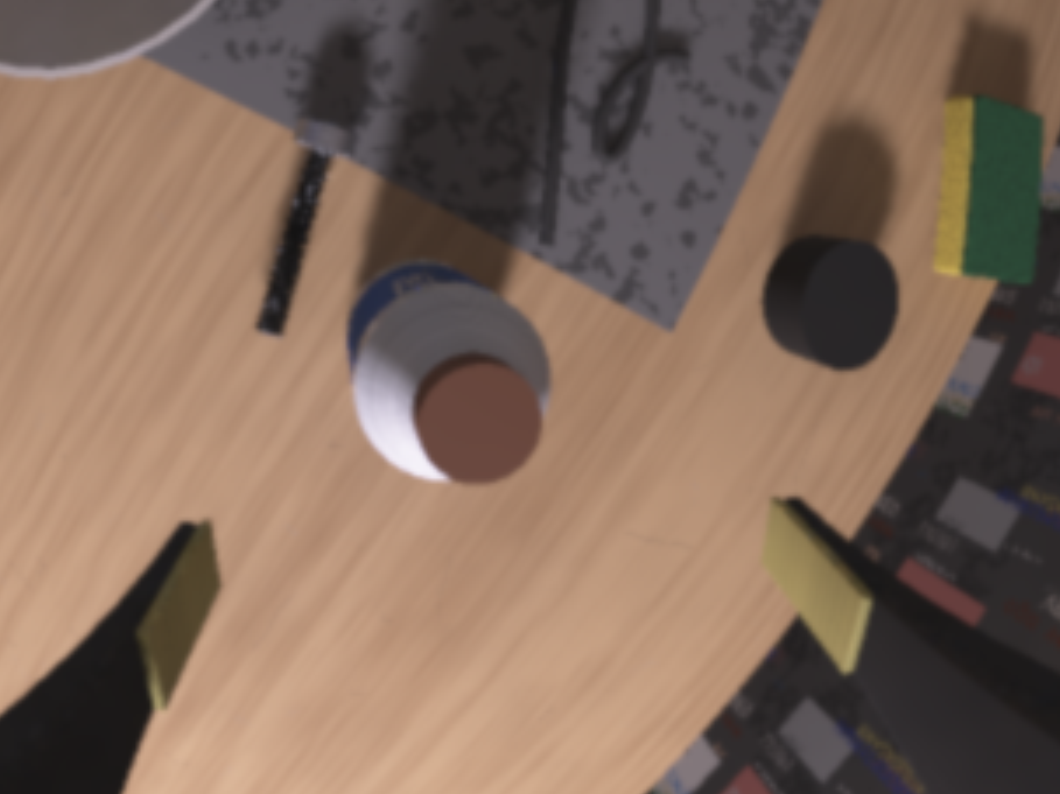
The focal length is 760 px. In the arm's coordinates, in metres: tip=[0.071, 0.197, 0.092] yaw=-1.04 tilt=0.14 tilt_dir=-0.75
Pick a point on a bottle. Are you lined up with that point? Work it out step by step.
Bottle: at (463, 393)
Going straight down, the gripper lands at: (447, 448)
Offset right in the picture ≈ 0.004 m
Offset up in the picture ≈ 0.013 m
Picture right, in the arm's axes = (cos(yaw), sin(yaw)) = (cos(-1.04), sin(-1.04)) = (0.506, -0.862)
Picture up, in the arm's axes = (-sin(yaw), cos(yaw)) = (0.862, 0.506)
Move = offset right × picture right + offset up × picture up = 0.004 × (0.506, -0.862) + 0.013 × (0.862, 0.506) = (0.013, 0.003) m
Goal = tip + move = (0.071, 0.197) + (0.013, 0.003) = (0.084, 0.200) m
Distance to move = √(0.013² + 0.003²) = 0.013 m
Lined up (within 0.02 m)? 0.013 < 0.02, so yes
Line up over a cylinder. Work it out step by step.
Cylinder: at (830, 302)
Going straight down, the gripper lands at: (447, 448)
Offset right in the picture ≈ 0.174 m
Offset up in the picture ≈ 0.012 m
Picture right, in the arm's axes = (cos(yaw), sin(yaw)) = (cos(-1.04), sin(-1.04)) = (0.506, -0.862)
Picture up, in the arm's axes = (-sin(yaw), cos(yaw)) = (0.862, 0.506)
Move = offset right × picture right + offset up × picture up = 0.174 × (0.506, -0.862) + 0.012 × (0.862, 0.506) = (0.098, -0.144) m
Goal = tip + move = (0.071, 0.197) + (0.098, -0.144) = (0.169, 0.053) m
Distance to move = √(0.098² + (-0.144)²) = 0.174 m
Lined up to begin with (within 0.02 m)? 0.174 ≥ 0.02, so no
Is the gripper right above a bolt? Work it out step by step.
Bolt: at (302, 218)
Going straight down, the gripper lands at: (447, 448)
Offset right in the picture ≈ -0.034 m
Offset up in the picture ≈ 0.051 m
Picture right, in the arm's axes = (cos(yaw), sin(yaw)) = (cos(-1.04), sin(-1.04)) = (0.506, -0.862)
Picture up, in the arm's axes = (-sin(yaw), cos(yaw)) = (0.862, 0.506)
Move = offset right × picture right + offset up × picture up = -0.034 × (0.506, -0.862) + 0.051 × (0.862, 0.506) = (0.027, 0.055) m
Goal = tip + move = (0.071, 0.197) + (0.027, 0.055) = (0.098, 0.252) m
Distance to move = √(0.027² + 0.055²) = 0.061 m
Lined up (within 0.02 m)? 0.061 ≥ 0.02, so no
